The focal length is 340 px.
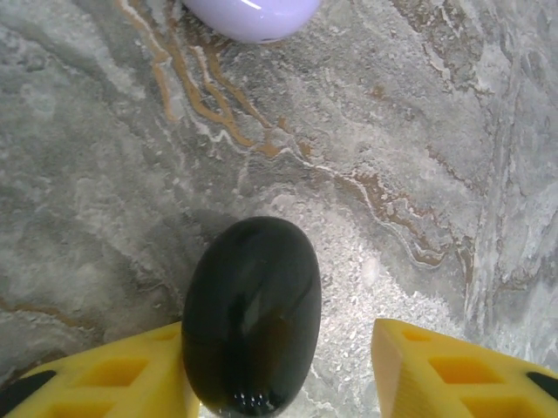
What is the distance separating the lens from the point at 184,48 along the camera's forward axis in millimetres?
89

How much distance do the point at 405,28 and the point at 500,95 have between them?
0.375ft

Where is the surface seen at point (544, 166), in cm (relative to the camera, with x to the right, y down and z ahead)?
(22.4, -3.7, 29.0)

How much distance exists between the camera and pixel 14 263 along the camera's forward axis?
0.228 ft

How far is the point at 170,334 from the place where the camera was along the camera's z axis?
7.6 centimetres

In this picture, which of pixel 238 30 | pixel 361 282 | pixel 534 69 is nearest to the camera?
pixel 238 30

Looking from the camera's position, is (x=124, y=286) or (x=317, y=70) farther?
(x=317, y=70)

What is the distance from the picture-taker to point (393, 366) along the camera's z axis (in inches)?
2.90

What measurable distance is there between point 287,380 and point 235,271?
0.027m

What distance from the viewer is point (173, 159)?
89mm

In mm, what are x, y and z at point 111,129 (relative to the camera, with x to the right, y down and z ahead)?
(-40, -19, 80)

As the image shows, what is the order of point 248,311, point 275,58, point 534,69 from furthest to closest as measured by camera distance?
point 534,69
point 275,58
point 248,311

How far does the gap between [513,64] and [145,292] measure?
0.275m

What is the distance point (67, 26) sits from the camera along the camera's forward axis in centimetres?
7.3

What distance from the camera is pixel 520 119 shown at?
24.9 cm

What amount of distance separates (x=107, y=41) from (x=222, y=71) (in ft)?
0.098

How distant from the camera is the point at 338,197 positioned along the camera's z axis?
0.130 meters

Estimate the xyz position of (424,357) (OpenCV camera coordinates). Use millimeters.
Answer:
(28, 29, 67)

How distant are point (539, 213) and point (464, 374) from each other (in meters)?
0.286

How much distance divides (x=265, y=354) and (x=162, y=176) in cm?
5.1

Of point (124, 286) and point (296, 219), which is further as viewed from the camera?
point (296, 219)

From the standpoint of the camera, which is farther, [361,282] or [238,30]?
[361,282]

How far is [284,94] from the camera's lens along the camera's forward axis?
11.1 cm
